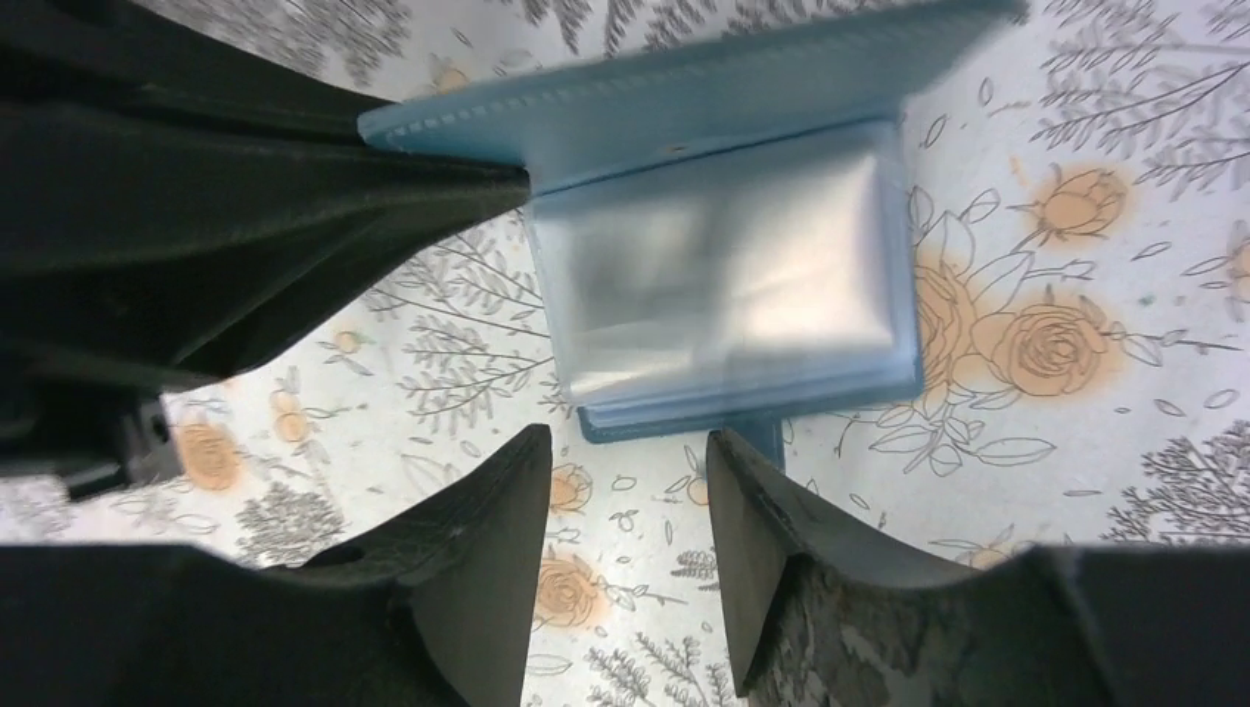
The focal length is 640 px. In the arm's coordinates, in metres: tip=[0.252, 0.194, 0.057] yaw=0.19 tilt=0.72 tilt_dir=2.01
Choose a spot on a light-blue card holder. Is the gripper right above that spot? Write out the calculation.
Light-blue card holder: at (658, 136)
Where the gripper would land: (656, 402)
Offset right in the picture ~ 0.007 m
Offset up in the picture ~ 0.068 m
Picture right, in the arm's axes = (cos(yaw), sin(yaw)) = (cos(0.19), sin(0.19)) = (0.982, 0.189)
Picture up, in the arm's axes = (-sin(yaw), cos(yaw)) = (-0.189, 0.982)
Move = offset right * picture right + offset up * picture up = 0.007 * (0.982, 0.189) + 0.068 * (-0.189, 0.982) = (-0.006, 0.068) m
Target = tip + move = (0.252, 0.194) + (-0.006, 0.068) = (0.246, 0.262) m
Length of the move = sqrt((-0.006)**2 + 0.068**2) = 0.068 m
Lined up (within 0.02 m)? 0.068 >= 0.02, so no
